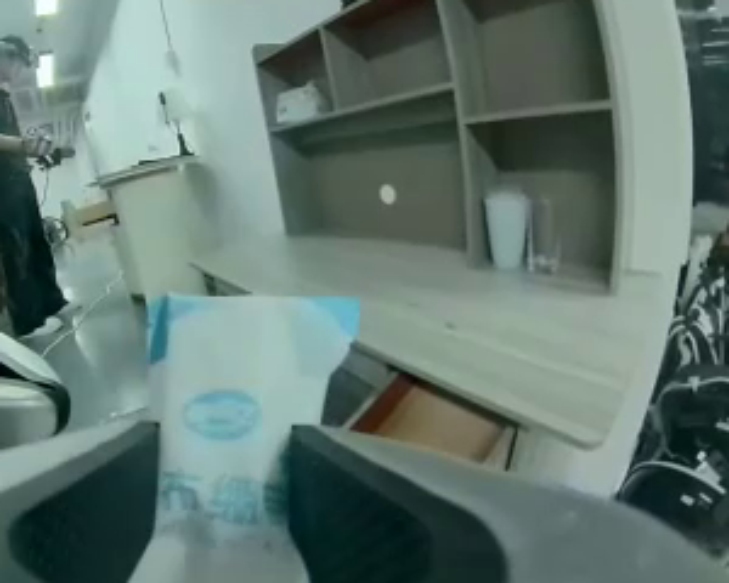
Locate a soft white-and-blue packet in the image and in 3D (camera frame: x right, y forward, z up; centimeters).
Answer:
(219, 518), at (-4.0, 10.3, -7.4)

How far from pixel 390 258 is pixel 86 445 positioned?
78.9 centimetres

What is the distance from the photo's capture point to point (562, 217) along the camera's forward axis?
70.3 cm

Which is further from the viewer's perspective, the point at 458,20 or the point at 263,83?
the point at 263,83

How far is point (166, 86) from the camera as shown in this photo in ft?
5.508

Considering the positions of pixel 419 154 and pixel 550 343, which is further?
pixel 419 154

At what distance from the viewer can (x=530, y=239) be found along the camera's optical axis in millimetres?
697

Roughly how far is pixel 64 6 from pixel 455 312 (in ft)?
12.973

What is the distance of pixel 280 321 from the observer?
4.51 inches

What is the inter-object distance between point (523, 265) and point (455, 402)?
30.9cm

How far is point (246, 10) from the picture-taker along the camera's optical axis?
104.8 cm

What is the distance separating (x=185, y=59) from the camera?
1.444 m

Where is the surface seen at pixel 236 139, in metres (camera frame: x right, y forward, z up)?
(-0.508, 1.388, 0.642)

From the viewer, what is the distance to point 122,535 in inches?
2.95

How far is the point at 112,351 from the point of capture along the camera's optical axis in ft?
4.408

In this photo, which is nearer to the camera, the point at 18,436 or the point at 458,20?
the point at 18,436

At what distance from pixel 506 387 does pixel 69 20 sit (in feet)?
14.095

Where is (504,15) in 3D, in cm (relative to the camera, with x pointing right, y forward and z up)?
(30.1, 60.5, 49.4)
